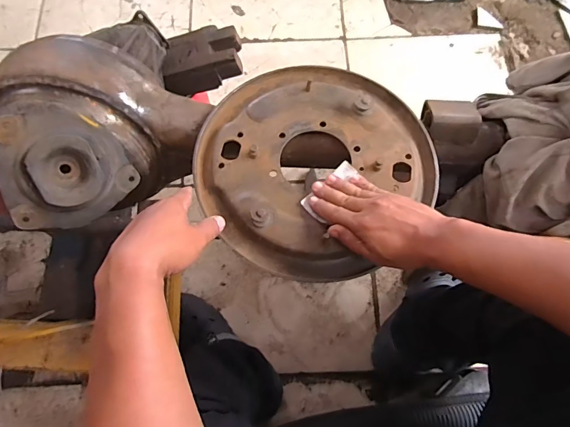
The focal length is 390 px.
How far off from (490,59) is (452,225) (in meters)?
0.796

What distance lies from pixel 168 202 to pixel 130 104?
194 millimetres

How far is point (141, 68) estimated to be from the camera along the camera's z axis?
53.7 centimetres

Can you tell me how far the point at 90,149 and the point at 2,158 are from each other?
84mm

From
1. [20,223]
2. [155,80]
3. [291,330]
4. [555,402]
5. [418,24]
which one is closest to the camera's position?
[555,402]

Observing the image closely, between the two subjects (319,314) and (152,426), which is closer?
(152,426)

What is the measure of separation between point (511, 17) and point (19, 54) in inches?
43.85

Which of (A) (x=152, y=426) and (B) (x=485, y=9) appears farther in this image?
(B) (x=485, y=9)

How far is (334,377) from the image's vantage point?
730 mm

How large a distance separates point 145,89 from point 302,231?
0.282 meters

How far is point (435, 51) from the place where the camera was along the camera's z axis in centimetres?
99.6

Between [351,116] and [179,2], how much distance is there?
75.5cm

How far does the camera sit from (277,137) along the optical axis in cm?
51.2

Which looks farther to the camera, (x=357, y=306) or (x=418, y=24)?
(x=418, y=24)

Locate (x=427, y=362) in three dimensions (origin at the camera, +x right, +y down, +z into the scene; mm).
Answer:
(229, 239, 631)

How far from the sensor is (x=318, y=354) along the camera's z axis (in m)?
0.742

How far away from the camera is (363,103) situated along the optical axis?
0.512 metres

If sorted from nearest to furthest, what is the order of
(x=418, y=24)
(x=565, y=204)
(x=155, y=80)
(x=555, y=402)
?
(x=555, y=402), (x=565, y=204), (x=155, y=80), (x=418, y=24)

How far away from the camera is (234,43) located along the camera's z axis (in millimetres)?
733

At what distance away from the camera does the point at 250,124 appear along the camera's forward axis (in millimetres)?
519

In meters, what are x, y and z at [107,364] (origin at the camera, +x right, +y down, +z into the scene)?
(-0.124, 0.106, 0.274)

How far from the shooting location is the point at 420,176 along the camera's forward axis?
500 mm

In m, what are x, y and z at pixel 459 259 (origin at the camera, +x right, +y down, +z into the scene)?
(0.159, 0.042, 0.357)
